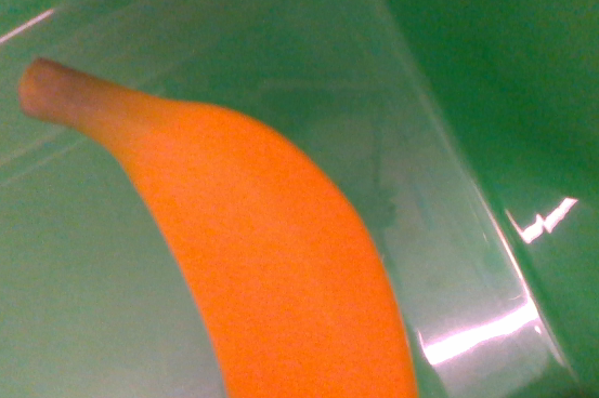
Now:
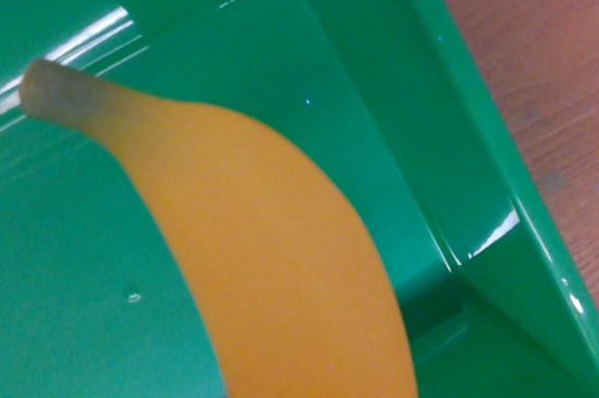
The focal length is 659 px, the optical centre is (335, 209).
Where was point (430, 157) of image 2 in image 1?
[593, 211]
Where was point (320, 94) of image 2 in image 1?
[368, 91]
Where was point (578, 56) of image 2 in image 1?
out of view
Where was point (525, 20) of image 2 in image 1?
out of view
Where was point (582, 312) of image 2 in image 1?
out of view
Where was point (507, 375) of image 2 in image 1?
out of view
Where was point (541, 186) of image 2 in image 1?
out of view
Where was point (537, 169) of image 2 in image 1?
out of view
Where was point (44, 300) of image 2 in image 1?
out of view
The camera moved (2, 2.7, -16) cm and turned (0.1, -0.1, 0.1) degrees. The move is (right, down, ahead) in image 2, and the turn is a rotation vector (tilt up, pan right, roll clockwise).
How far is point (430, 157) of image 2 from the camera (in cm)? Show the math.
Match in image 1: (593, 211)
Lens distortion: small
Without the rotation = (593, 211) rotated by (-0.1, 0.1, -0.1) degrees = (594, 212)
Parallax in x = 594 - 430 = 164 px
Pixels from centre = 594 - 335 = 259 px
Depth = (focal length * move right - pixels from centre * move ahead) / parallax = (659 * 2 - 259 * (-16)) / 164 = (1318 - (-4144)) / 164 = 5462 / 164 = 33.3 cm
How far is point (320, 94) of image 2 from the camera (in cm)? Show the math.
Match in image 1: (368, 91)
Lens distortion: small
Without the rotation = (368, 91) rotated by (-0.1, 0.1, -0.1) degrees = (369, 92)
Parallax in x = 369 - 320 = 49 px
Pixels from centre = 369 - 335 = 34 px
Depth = (focal length * move right - pixels from centre * move ahead) / parallax = (659 * 2 - 34 * (-16)) / 49 = (1318 - (-544)) / 49 = 1862 / 49 = 38.0 cm
